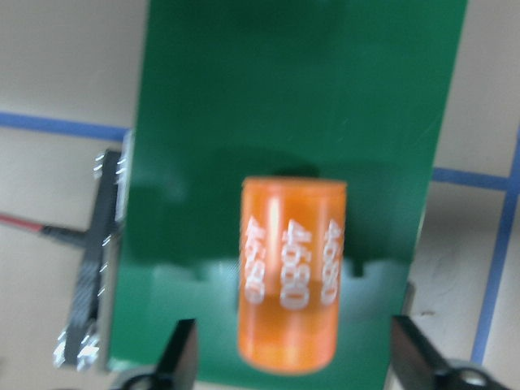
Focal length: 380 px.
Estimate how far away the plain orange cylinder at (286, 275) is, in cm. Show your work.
Physical span ≈ 4.3 cm
Edges: (241, 274), (339, 278)
Span in pixels = √((339 - 241)² + (278 - 274)²) = 98 px
Depth = focal length × physical span / span in pixels = 380 × 4.3 / 98 = 16.7 cm
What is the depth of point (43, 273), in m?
0.269
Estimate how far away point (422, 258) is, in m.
0.272
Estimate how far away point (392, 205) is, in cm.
18.9
